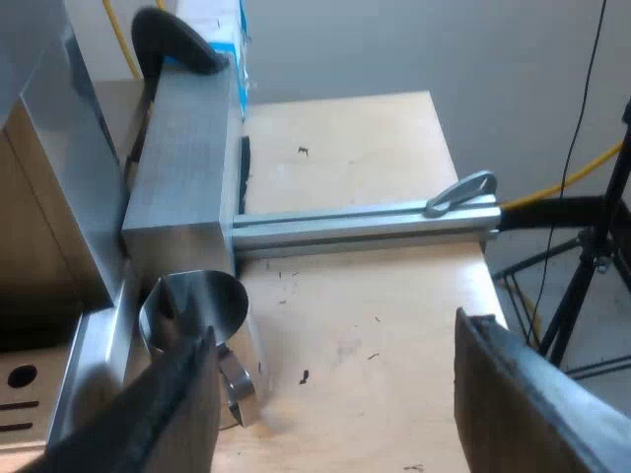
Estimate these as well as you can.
How far apart, point to point, are the wooden table at x=355, y=325 and the grey metal block at x=182, y=159? [millimetres]
215 mm

Pick the farther one: the grey metal block at x=182, y=159 or point x=105, y=167.
the grey metal block at x=182, y=159

At what distance from the camera does point x=298, y=309 appear? [millimetres]
507 mm

the depth at the aluminium rail at x=365, y=225? [millimetres]
547 mm

The shiny steel milk jug at x=198, y=315: more than 900 mm from the lens or not?
no

How far away from the viewer does the wooden table at x=355, y=325 sit? [millimetres]
491 mm

